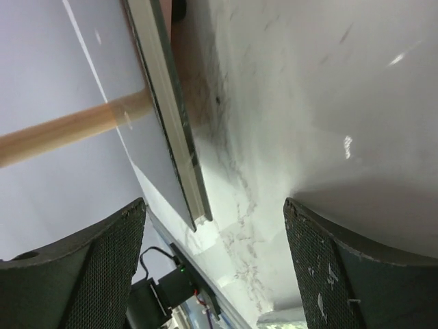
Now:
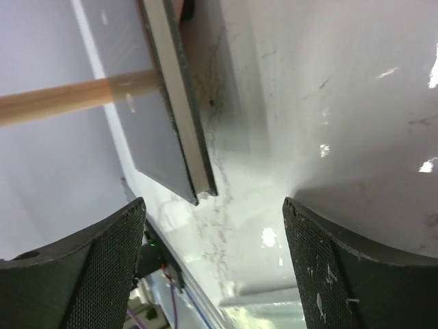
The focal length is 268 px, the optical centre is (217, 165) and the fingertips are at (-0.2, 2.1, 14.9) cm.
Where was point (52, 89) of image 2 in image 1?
[58, 119]
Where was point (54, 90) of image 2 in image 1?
[60, 120]
